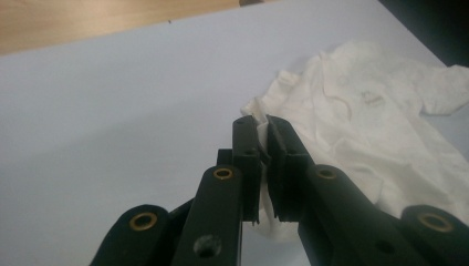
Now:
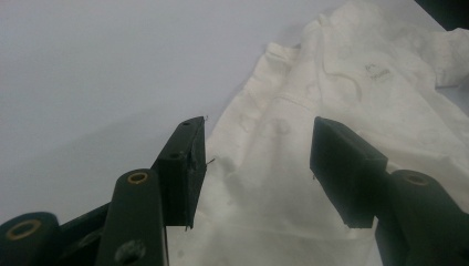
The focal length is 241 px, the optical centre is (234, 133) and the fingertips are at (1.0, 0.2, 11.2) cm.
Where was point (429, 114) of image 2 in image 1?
[411, 135]
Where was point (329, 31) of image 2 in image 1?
[328, 64]
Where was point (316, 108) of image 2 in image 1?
[309, 118]
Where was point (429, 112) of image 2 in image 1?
[412, 133]
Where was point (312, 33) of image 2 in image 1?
[312, 65]
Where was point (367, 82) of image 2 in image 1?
[359, 105]
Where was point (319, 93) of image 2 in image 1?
[311, 108]
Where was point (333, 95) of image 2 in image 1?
[329, 113]
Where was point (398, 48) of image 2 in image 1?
[394, 79]
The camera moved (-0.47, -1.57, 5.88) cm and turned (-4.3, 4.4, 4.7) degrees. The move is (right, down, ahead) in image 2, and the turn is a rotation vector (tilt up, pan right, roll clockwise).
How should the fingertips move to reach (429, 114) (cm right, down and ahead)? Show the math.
In image 1: (411, 135)
Lens distortion: small
Corrected for the turn = (411, 135) rotated by (4.3, -4.4, -4.7) degrees = (384, 104)
Shift in x = 384 - 429 = -45 px
Pixels from centre = 384 - 234 = 150 px
Depth = (focal length * move right - pixels from centre * move ahead) / shift = (241 * (-0.47) - 150 * 5.88) / (-45) = (-113.27 - 882) / (-45) = -995.27 / (-45) = 22.1 cm
Right of the camera ~ 18.1 cm
Down from the camera ~ -1.7 cm
From the fingertips = (right, down, depth) - fingertips = (18.1, -1.7, 22.1) - (1.0, 0.2, 11.2) = (17.1, -1.9, 10.9) cm
Would closing now pinch that exact spot? no
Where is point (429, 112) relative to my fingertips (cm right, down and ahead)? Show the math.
In image 1: (412, 133)
Lens distortion: small
Corrected for the turn = (412, 133) rotated by (4.3, -4.4, -4.7) degrees = (384, 102)
Shift in x = 384 - 429 = -45 px
Pixels from centre = 384 - 234 = 150 px
Depth = (focal length * move right - pixels from centre * move ahead) / shift = (241 * (-0.47) - 150 * 5.88) / (-45) = (-113.27 - 882) / (-45) = -995.27 / (-45) = 22.1 cm
Right of the camera ~ 18.1 cm
Down from the camera ~ -1.9 cm
From the fingertips = (right, down, depth) - fingertips = (18.1, -1.9, 22.1) - (1.0, 0.2, 11.2) = (17.1, -2.1, 10.9) cm
Would closing now pinch that exact spot? no
